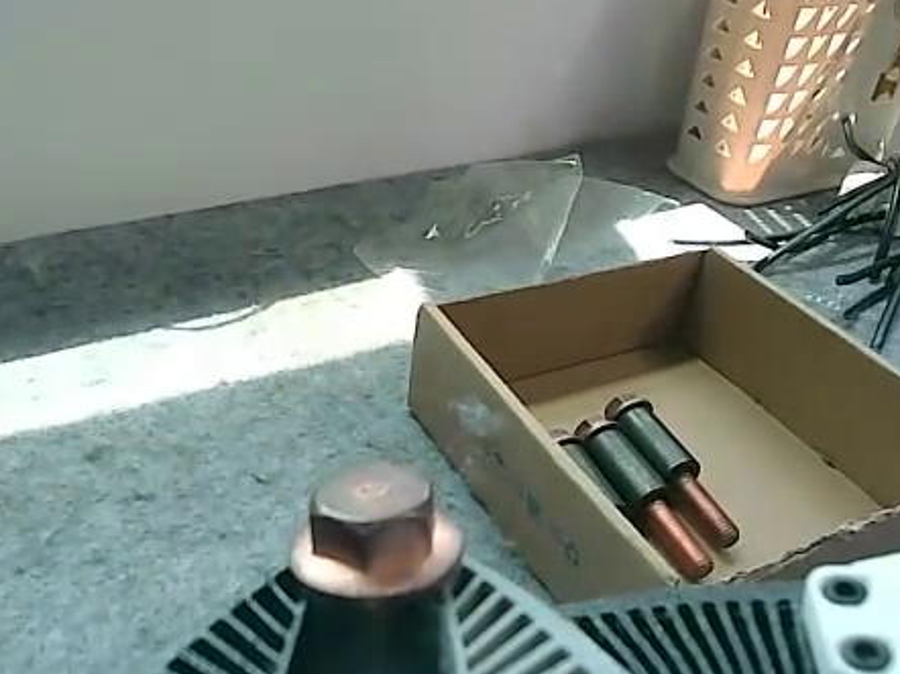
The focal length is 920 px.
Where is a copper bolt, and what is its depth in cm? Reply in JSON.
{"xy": [375, 540], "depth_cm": 10.3}
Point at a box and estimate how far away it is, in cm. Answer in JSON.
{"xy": [837, 461], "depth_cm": 35.9}
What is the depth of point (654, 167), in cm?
55.8
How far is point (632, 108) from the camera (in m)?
0.590
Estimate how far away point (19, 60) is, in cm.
41.4
